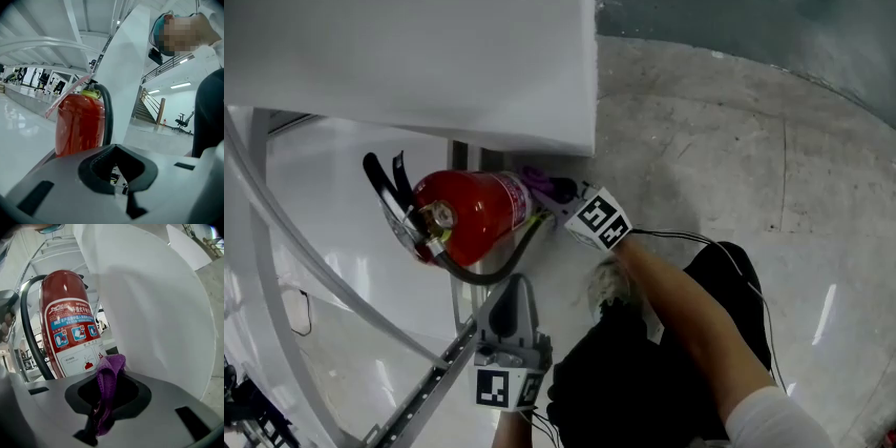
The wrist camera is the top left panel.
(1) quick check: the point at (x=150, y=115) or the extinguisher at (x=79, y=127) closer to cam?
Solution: The extinguisher at (x=79, y=127) is closest.
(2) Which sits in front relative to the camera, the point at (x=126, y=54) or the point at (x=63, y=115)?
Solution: The point at (x=63, y=115) sits closer.
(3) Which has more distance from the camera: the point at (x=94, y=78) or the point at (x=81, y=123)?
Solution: The point at (x=94, y=78) is more distant.
